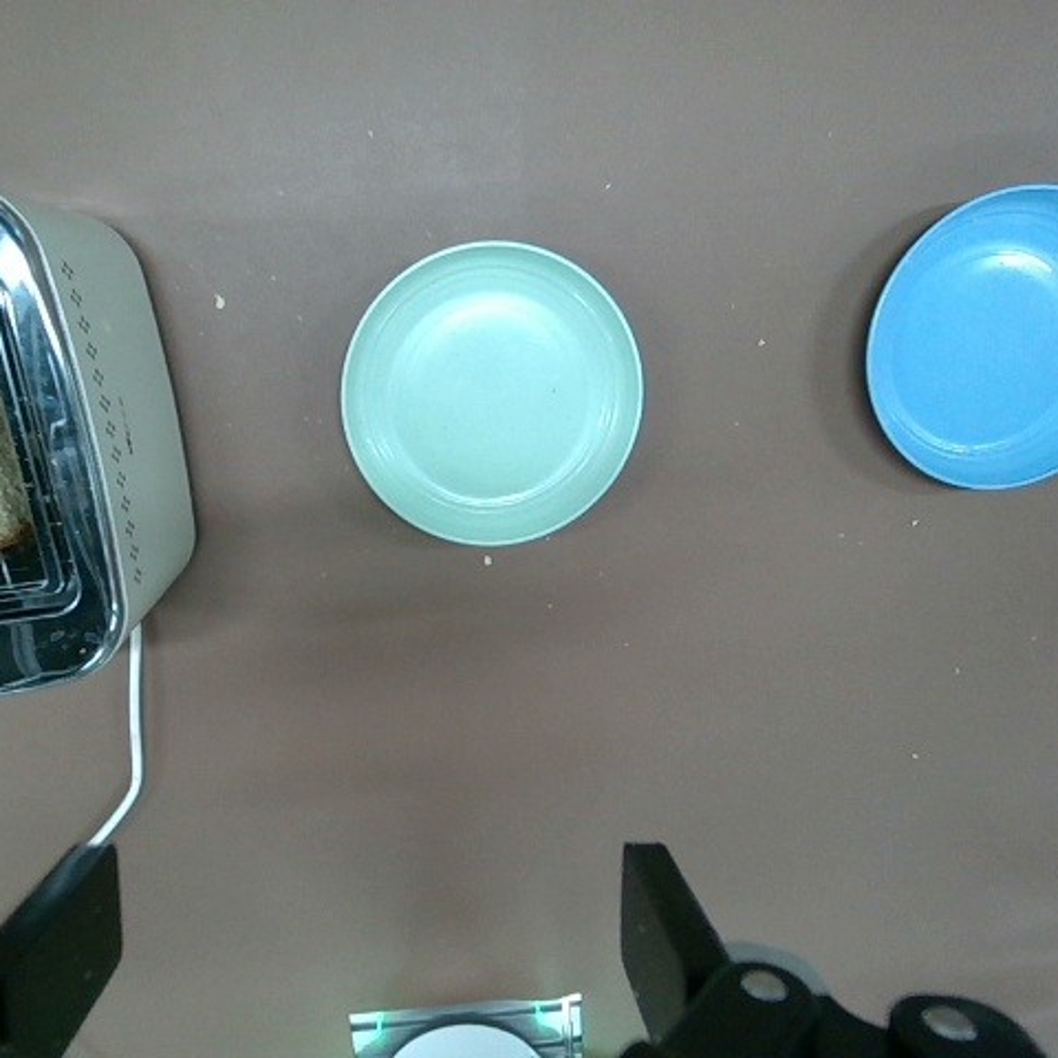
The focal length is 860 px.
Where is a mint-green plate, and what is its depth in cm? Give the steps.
Pixel: (492, 373)
Opposite edges: (492, 243), (492, 545)
Size in pixels = 545 − 243 = 302 px
Actual size ≈ 19.9 cm
Distance from the camera = focal length × actual size / size in pixels = 860 × 19.9 / 302 = 56.7 cm
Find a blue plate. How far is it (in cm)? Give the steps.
Pixel: (997, 380)
Opposite edges: (996, 192), (996, 488)
Size in pixels = 488 − 192 = 296 px
Actual size ≈ 19.4 cm
Distance from the camera = focal length × actual size / size in pixels = 860 × 19.4 / 296 = 56.4 cm
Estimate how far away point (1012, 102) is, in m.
0.545
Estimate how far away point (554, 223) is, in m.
0.557
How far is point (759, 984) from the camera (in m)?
0.104
